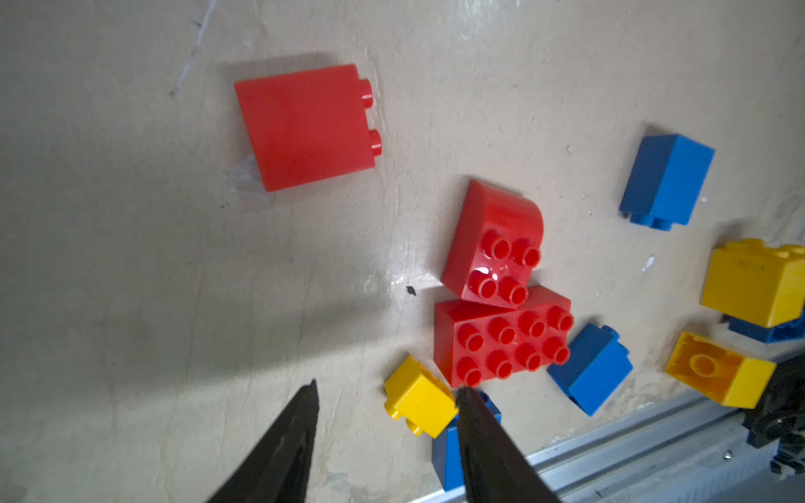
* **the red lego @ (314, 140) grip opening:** 38 mm
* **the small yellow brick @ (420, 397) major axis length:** 35 mm
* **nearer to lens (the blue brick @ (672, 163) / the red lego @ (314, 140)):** The red lego
